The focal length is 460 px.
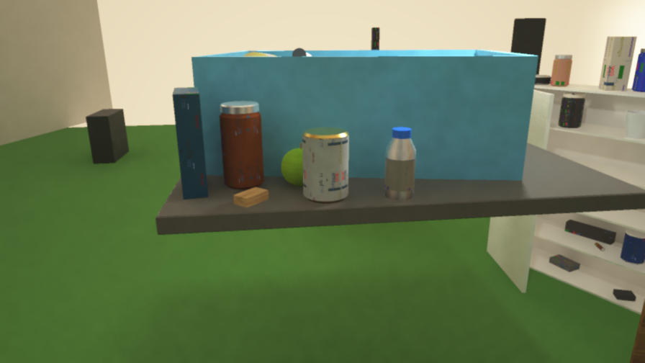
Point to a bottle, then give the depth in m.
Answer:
(400, 166), 0.721 m

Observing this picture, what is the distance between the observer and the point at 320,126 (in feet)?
2.738

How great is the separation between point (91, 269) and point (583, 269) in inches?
82.70

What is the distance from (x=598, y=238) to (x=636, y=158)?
1.136 feet

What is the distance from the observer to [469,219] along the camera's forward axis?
2.483 meters

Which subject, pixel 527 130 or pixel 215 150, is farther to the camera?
pixel 215 150

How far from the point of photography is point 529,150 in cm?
105.6

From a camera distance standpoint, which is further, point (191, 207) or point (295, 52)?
point (295, 52)

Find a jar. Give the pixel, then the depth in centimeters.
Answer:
(242, 144), 76.5 centimeters

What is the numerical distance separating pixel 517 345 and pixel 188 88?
4.258 feet

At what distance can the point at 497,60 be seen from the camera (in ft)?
2.546

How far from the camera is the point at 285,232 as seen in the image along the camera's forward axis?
2326 mm

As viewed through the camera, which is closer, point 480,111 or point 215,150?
point 480,111

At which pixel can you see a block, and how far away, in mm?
[250,196], 714 mm

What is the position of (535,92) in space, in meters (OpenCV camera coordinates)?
(0.763, -0.319, 1.637)

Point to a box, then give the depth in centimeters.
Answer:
(190, 142), 72.3 centimeters

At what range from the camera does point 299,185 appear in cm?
79.9

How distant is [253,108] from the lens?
762 millimetres

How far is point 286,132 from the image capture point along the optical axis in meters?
0.843

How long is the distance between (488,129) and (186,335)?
120.3 centimetres

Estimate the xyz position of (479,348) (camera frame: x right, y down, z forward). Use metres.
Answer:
(0.502, 0.532, 1.457)
